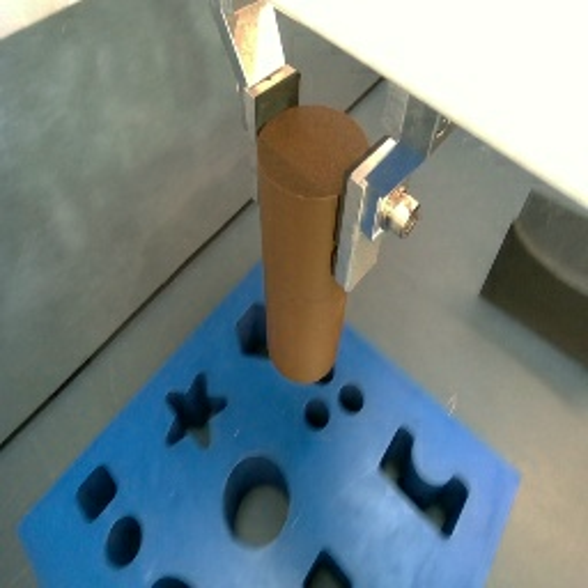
What's the depth to the spot at (398, 389)? (in cm) Round it. Answer: Approximately 26 centimetres.
Is the spot at (262, 111) or the spot at (145, 164) the nearer one? Answer: The spot at (262, 111).
Between the spot at (262, 111) and the spot at (334, 93), what's the distance? (in cm) Round it. Answer: Approximately 41 centimetres.
